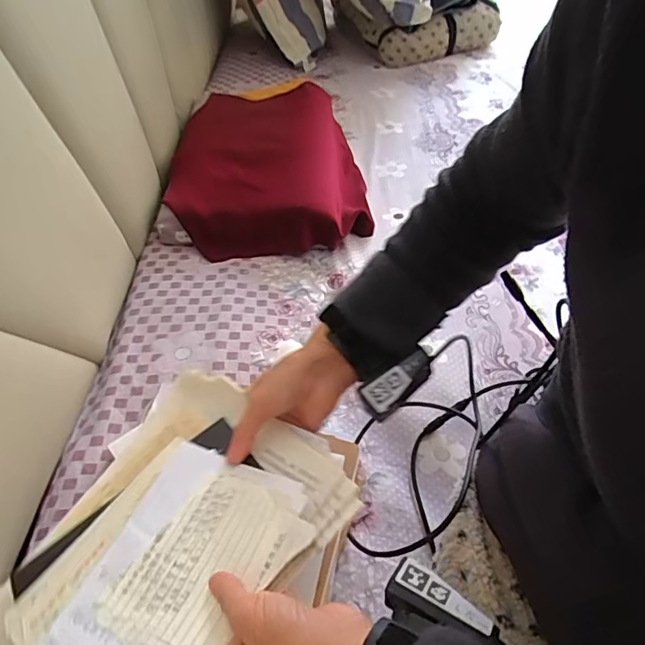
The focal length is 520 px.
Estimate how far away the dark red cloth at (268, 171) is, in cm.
84.8
